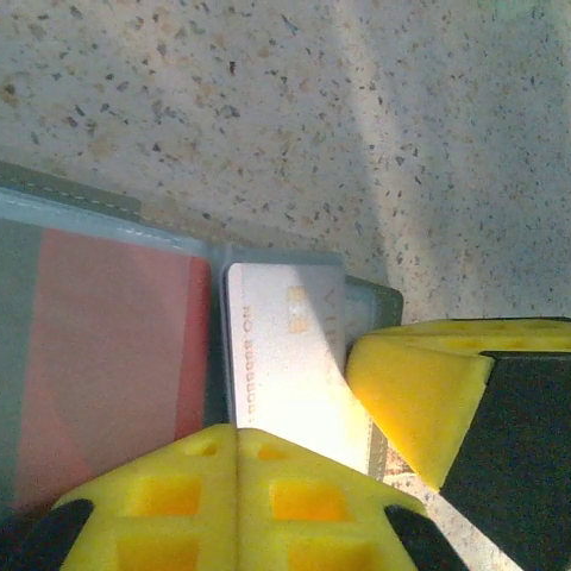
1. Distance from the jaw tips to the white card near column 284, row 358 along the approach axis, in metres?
Estimated 0.028 metres.
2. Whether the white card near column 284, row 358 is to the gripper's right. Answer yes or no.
yes
